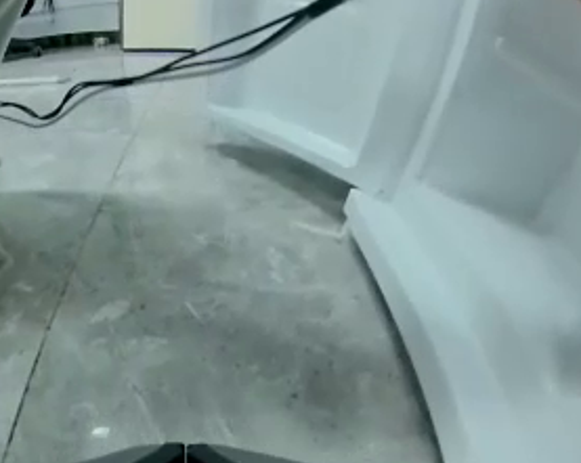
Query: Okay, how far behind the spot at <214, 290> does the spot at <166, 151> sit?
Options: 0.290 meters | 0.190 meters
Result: 0.190 meters
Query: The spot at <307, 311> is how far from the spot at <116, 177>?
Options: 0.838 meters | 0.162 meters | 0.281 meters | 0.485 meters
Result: 0.281 meters
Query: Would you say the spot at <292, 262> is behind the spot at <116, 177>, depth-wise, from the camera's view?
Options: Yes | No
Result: No
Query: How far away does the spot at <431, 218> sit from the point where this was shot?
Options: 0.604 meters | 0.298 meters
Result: 0.298 meters
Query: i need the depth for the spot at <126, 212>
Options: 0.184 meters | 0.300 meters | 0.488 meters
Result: 0.300 meters
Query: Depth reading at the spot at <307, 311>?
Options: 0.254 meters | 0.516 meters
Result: 0.254 meters
